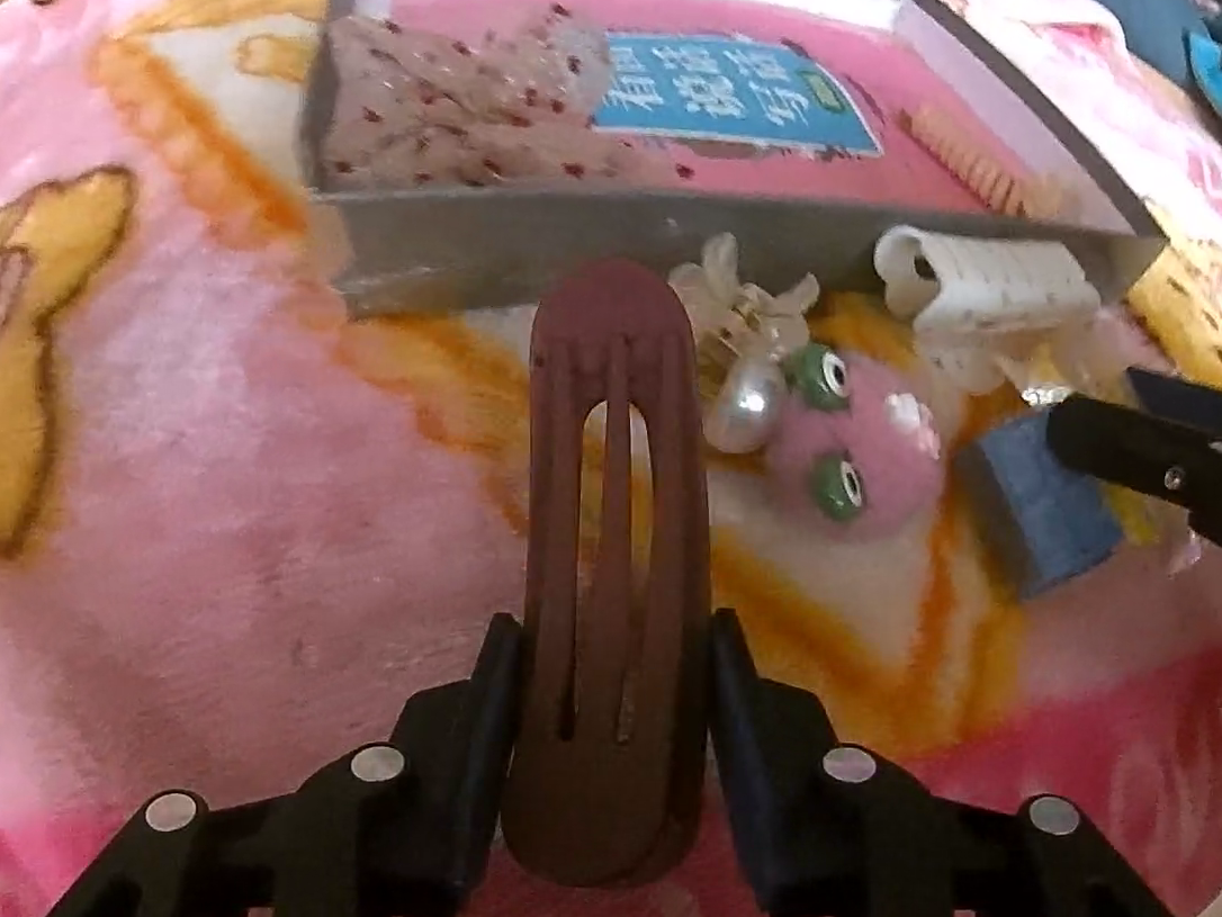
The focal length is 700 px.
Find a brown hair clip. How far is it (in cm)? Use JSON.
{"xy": [607, 774], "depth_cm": 10.0}
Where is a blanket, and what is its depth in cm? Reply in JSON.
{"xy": [81, 515], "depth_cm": 12.1}
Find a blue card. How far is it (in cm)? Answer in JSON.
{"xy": [700, 89], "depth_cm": 23.6}
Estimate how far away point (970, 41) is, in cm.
28.2
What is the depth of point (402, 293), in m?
0.159
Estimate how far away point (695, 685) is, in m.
0.107
